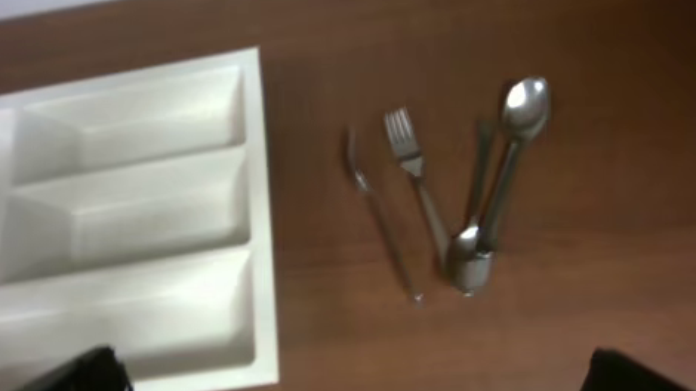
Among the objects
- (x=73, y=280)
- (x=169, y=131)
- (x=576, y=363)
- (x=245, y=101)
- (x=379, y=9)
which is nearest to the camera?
(x=576, y=363)

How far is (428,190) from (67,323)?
1.256 feet

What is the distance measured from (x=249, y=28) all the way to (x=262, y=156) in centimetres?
23.1

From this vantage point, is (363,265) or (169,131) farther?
(169,131)

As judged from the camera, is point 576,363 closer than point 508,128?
Yes

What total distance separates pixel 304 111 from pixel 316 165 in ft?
0.235

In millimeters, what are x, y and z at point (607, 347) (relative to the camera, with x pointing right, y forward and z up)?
(218, 399, -127)

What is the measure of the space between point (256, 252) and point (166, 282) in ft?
0.311

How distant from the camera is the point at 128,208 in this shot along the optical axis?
0.525 m

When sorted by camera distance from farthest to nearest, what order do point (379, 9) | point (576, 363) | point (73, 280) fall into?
point (379, 9), point (73, 280), point (576, 363)

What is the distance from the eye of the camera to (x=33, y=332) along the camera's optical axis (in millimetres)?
477

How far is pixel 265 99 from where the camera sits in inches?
22.16

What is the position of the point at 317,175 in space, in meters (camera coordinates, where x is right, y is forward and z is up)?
(-0.032, 0.510, 0.021)

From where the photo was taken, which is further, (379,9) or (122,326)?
(379,9)

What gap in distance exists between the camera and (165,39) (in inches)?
24.85

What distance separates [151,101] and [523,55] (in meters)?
0.414

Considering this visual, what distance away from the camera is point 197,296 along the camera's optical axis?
46.6cm

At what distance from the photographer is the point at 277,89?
566 millimetres

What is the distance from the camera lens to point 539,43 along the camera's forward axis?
53.3 centimetres

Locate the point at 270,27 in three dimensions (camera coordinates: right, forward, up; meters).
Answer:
(-0.099, 0.609, 0.213)

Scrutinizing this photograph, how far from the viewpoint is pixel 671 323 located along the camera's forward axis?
39.8 centimetres

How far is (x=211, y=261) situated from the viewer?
1.416 feet

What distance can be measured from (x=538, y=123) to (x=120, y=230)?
453 mm
